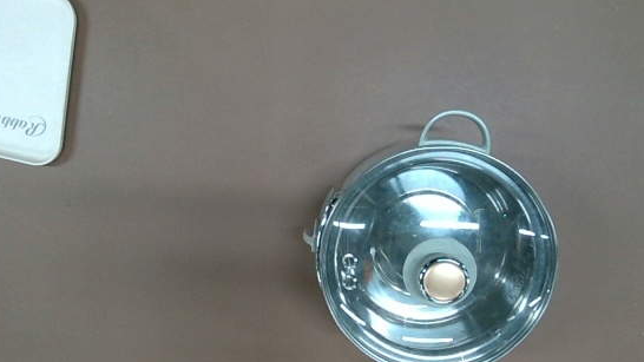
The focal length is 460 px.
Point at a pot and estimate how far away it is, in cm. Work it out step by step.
Location: (432, 243)
Endpoints: (337, 322), (534, 192)
Apparent size = √((534 − 337)² + (322 − 192)²) = 236 px
Real size ≈ 24.0 cm
Distance from the camera = focal length × real size ÷ apparent size = 460 × 24.0 ÷ 236 = 46.8 cm
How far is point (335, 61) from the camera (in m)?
0.56
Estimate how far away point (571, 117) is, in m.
0.56
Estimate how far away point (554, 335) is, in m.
0.61
